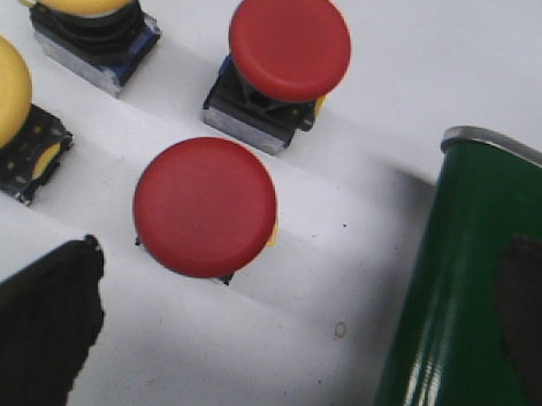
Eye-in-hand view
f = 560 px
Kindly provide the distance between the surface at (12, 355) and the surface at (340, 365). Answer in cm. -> 16.9
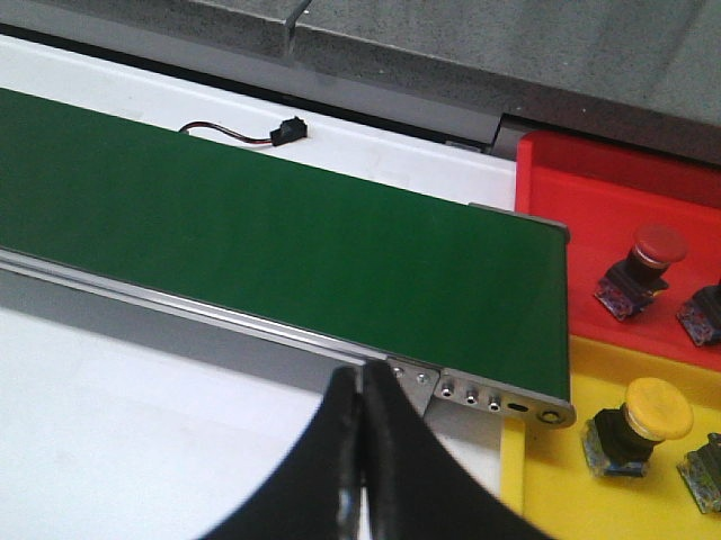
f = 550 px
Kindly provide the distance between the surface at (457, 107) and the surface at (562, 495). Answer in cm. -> 37.3
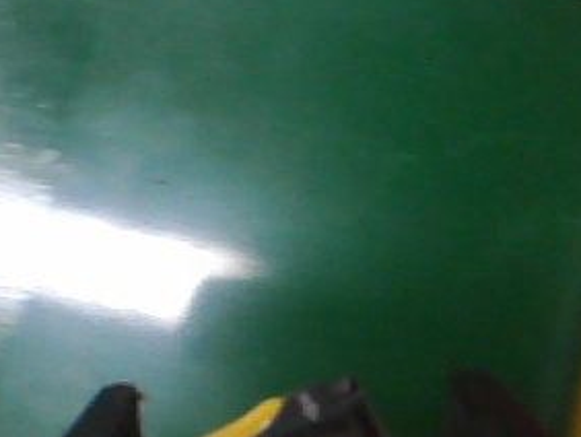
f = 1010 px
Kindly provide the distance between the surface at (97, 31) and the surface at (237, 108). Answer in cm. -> 3.4
